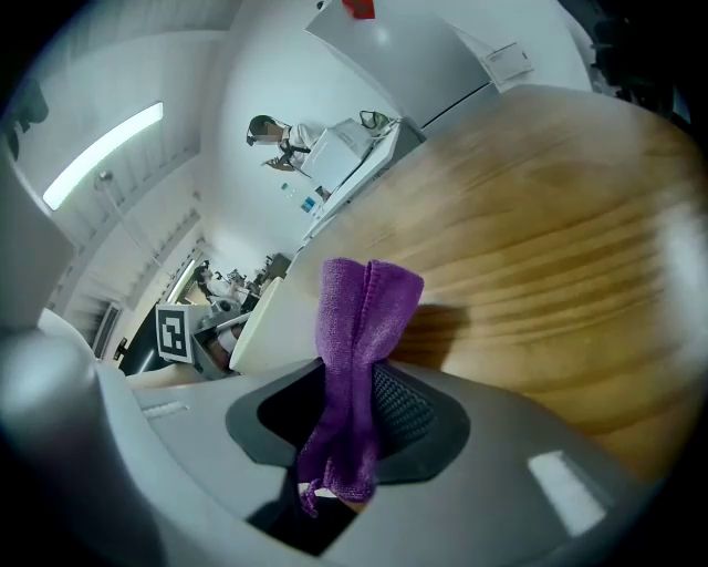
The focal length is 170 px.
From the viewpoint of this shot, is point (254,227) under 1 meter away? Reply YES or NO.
NO.

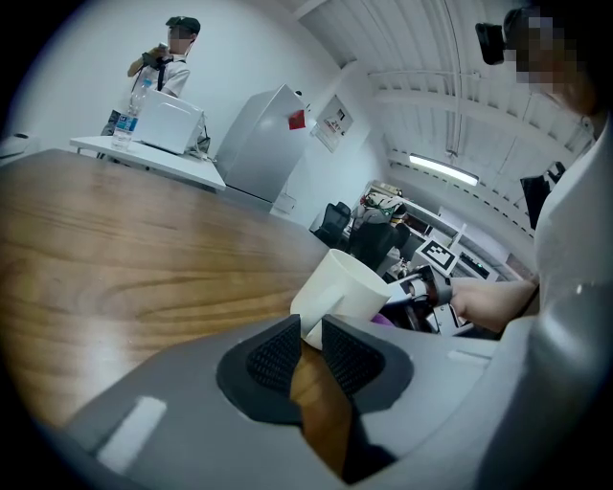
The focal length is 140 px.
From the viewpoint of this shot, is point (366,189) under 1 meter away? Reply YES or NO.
NO.

